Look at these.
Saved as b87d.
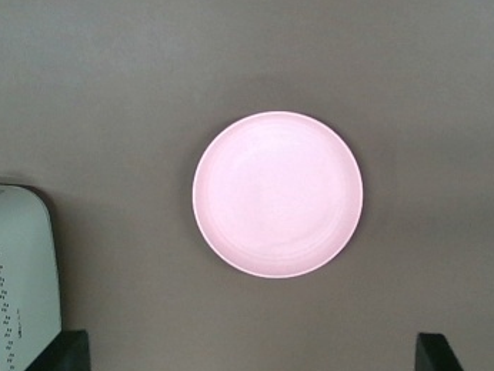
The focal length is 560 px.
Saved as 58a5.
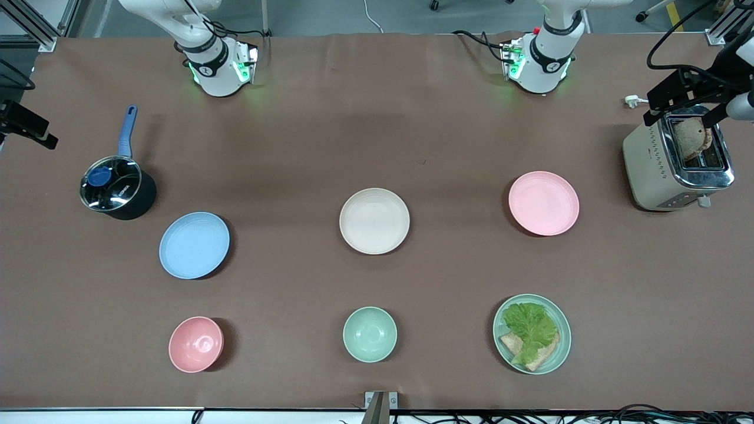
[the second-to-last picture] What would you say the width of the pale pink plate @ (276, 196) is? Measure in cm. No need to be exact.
I'd put it at 20 cm.
